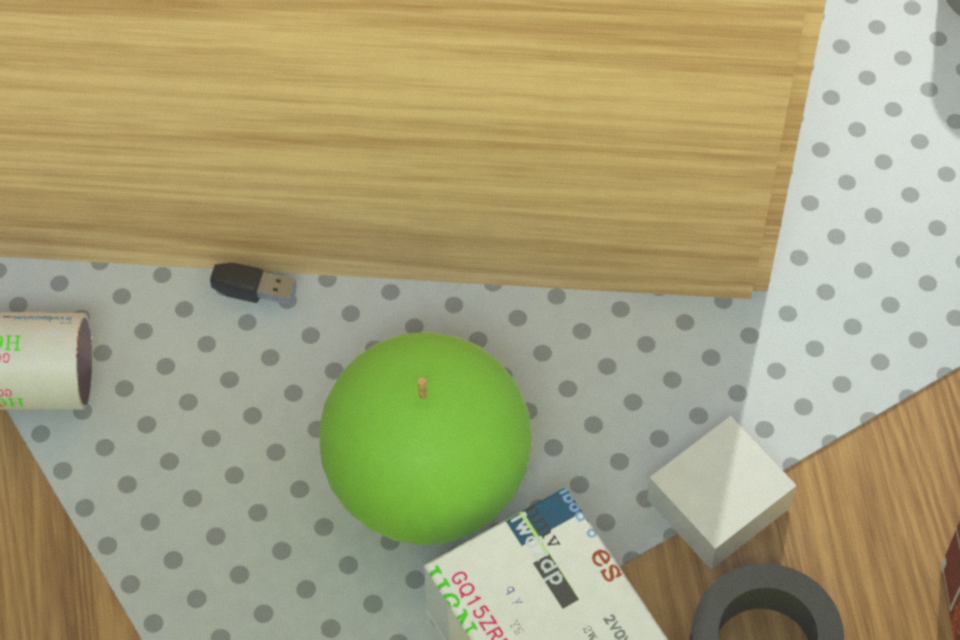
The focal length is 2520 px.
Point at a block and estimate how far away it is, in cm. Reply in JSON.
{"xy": [720, 492], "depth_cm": 83.1}
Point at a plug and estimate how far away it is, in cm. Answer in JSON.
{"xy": [251, 283], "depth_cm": 87.7}
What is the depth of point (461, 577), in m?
0.791
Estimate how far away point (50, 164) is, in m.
0.835
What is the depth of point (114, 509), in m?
0.849
